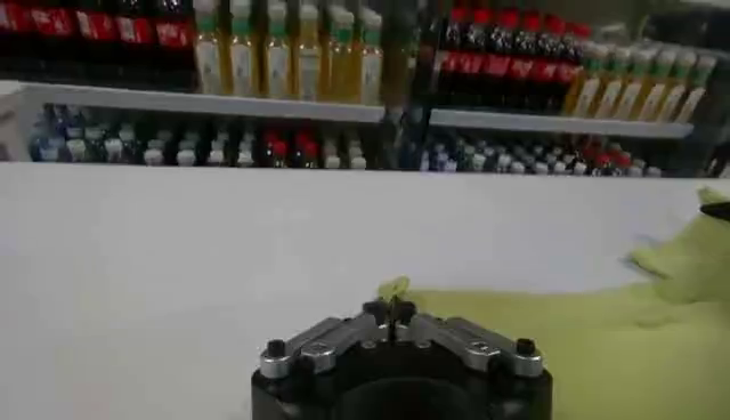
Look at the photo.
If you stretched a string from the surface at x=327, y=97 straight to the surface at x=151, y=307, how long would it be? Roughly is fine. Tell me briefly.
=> ~30 in
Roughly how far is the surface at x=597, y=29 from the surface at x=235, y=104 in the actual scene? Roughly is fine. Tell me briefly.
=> ~50 in
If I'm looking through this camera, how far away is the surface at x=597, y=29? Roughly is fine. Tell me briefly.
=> About 52 in.
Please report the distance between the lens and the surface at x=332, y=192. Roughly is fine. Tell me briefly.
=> Roughly 16 in.
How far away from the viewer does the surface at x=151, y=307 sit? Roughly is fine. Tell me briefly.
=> That's 9 in.
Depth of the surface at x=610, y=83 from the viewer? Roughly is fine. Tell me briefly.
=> About 41 in from the camera.
